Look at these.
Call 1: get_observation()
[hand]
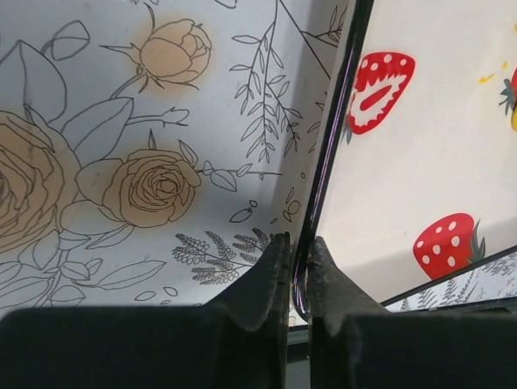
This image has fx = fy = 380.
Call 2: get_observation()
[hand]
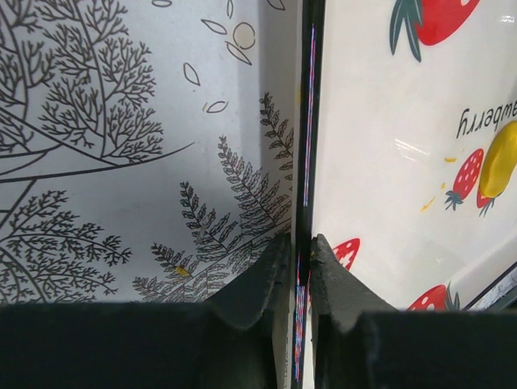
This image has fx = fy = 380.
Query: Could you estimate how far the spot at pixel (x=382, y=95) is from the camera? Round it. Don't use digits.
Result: Fifteen centimetres.
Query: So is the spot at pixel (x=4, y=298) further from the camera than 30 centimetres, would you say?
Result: No.
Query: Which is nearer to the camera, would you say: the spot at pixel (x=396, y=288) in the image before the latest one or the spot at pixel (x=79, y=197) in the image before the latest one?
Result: The spot at pixel (x=79, y=197) in the image before the latest one.
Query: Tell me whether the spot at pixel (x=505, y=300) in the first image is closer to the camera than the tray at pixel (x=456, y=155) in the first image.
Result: No.
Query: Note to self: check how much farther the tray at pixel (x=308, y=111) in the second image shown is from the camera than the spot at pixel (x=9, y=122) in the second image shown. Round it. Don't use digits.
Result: Four centimetres.
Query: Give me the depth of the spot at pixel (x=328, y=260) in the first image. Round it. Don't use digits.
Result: Eleven centimetres.
